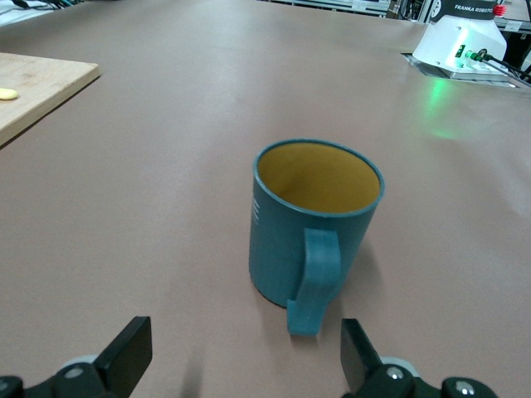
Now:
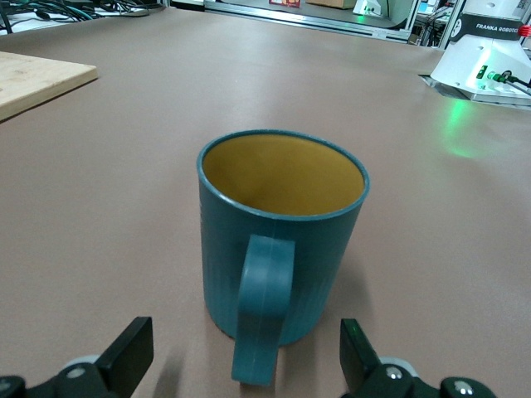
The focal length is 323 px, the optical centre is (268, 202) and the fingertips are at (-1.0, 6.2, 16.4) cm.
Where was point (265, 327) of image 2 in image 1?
[320, 292]
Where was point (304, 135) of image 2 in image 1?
[328, 142]
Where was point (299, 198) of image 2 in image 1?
[326, 194]
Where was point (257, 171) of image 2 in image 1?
[289, 172]
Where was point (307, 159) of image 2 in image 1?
[330, 161]
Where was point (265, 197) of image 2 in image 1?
[298, 193]
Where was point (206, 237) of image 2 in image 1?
[261, 230]
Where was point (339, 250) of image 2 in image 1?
[363, 234]
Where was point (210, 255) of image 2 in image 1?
[265, 244]
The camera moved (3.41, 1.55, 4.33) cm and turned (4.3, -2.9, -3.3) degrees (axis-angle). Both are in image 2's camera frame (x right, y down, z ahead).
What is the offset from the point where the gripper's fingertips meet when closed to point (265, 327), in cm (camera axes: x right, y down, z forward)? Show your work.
Match in image 1: (320, 292)
Lens distortion: small
With the camera's turn undone = (320, 292) rotated by (-4.3, 2.9, 3.3) degrees = (332, 323)
Shift in x = 332 − 265 = 67 px
Pixels from centre = 332 − 268 = 64 px
Depth = (focal length × move right − pixels from centre × move ahead) / shift = (323 × 3.41 − 64 × 4.33) / 67 = (1101.43 − 277.12) / 67 = 824.31 / 67 = 12.3 cm
Right of the camera = (x − centre x) × depth / focal length = (265 − 268) × 12.3 / 323 = -0.1 cm
Down from the camera = (y − centre y) × depth / focal length = (327 − 202) × 12.3 / 323 = 4.8 cm
Offset = (right, down, depth) − fingertips = (-0.1, 4.8, 12.3) − (-1.0, 6.2, 16.4) = (0.9, -1.4, -4.1) cm
Between the fingers? maybe
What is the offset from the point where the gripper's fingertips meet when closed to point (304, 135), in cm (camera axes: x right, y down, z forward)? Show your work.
Match in image 1: (328, 142)
Lens distortion: small
With the camera's turn undone = (328, 142) rotated by (-4.3, 2.9, 3.3) degrees = (347, 170)
Shift in x = 347 − 304 = 43 px
Pixels from centre = 347 − 268 = 79 px
Depth = (focal length × move right − pixels from centre × move ahead) / shift = (323 × 3.41 − 79 × 4.33) / 43 = (1101.43 − 342.07) / 43 = 759.36 / 43 = 17.7 cm
Right of the camera = (x − centre x) × depth / focal length = (304 − 268) × 17.7 / 323 = 2.0 cm
Down from the camera = (y − centre y) × depth / focal length = (135 − 202) × 17.7 / 323 = -3.7 cm
Offset = (right, down, depth) − fingertips = (2.0, -3.7, 17.7) − (-1.0, 6.2, 16.4) = (3.0, -9.9, 1.3) cm
Between the fingers? no
